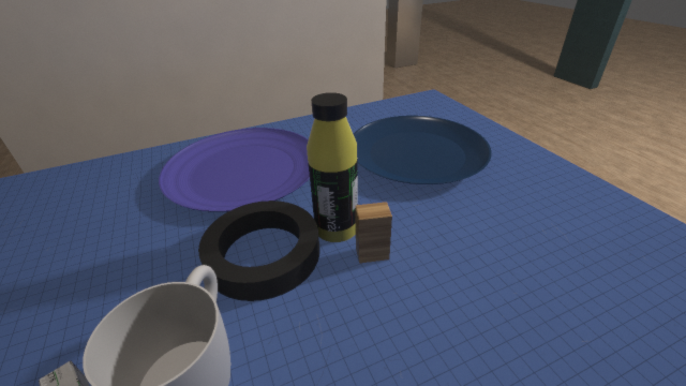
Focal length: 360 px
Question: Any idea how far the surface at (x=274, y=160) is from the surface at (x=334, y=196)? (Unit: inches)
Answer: 7.6

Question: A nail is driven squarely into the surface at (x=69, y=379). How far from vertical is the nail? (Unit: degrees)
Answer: 1

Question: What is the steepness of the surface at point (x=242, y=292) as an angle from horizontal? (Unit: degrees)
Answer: 90

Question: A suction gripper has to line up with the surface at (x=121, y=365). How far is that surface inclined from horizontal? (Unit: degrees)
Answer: 84

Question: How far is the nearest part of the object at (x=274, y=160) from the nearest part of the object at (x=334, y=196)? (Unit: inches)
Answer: 1.8

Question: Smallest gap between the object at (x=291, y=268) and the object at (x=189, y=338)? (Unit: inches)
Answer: 0.3

